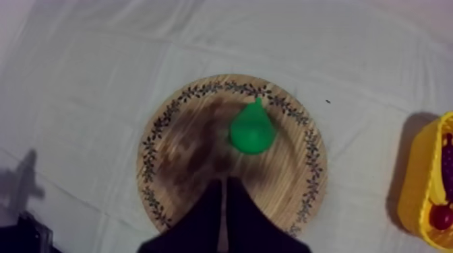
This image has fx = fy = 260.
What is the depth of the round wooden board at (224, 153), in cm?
42.0
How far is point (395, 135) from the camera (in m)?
0.403
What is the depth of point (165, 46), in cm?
45.1
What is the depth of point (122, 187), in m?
0.413
